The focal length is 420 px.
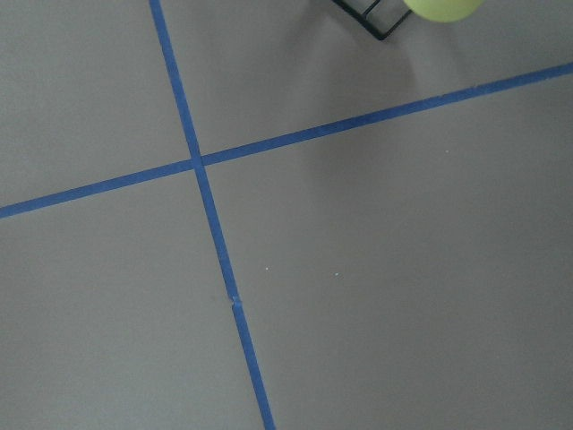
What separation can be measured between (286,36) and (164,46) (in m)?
0.115

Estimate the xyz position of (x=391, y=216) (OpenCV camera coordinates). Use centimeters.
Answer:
(9.9, -0.1, 39.3)

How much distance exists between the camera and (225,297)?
0.397 meters

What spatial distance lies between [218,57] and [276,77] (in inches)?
2.27

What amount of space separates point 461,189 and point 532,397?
0.211 m

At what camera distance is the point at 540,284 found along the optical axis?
1.292 ft

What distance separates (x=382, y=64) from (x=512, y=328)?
0.913 feet

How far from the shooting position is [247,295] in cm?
39.6

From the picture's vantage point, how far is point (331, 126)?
1.282ft

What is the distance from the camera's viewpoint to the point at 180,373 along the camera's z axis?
399 mm

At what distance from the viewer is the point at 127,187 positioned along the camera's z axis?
1.294 ft

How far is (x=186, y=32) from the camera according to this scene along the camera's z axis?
39.0cm

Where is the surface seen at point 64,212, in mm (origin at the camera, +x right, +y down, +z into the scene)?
(-212, -4, 395)

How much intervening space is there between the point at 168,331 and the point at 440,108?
1.087ft

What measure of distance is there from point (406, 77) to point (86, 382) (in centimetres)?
42.0

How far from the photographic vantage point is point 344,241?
1.294 ft

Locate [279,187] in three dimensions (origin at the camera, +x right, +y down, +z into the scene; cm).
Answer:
(-0.7, -2.8, 39.3)

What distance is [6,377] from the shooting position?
400mm
